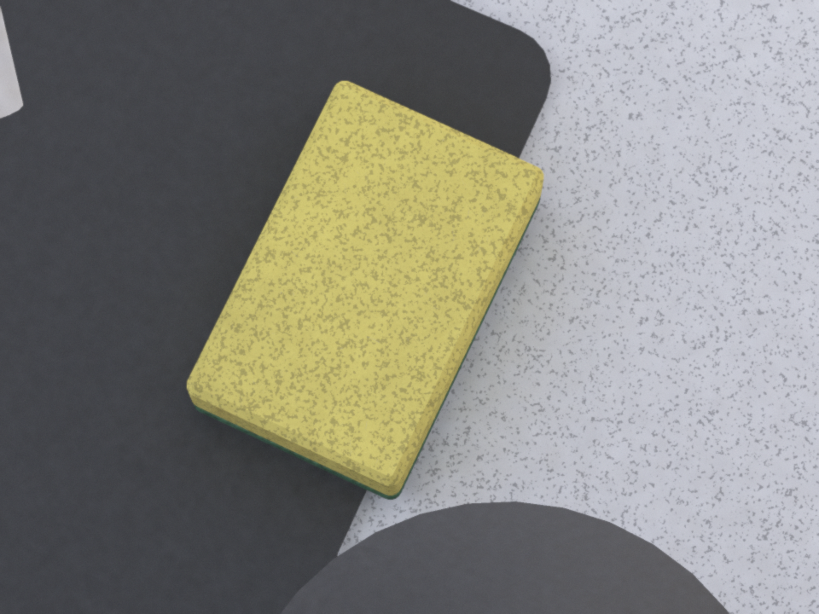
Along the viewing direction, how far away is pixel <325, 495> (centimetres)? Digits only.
66.3
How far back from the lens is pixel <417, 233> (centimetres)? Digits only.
65.3
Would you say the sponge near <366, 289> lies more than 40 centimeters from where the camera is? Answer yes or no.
Yes.
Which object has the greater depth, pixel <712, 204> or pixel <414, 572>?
pixel <712, 204>
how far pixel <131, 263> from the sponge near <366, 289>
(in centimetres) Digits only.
6.5
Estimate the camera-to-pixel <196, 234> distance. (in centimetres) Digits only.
67.8
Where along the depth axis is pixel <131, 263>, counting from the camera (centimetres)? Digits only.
67.6
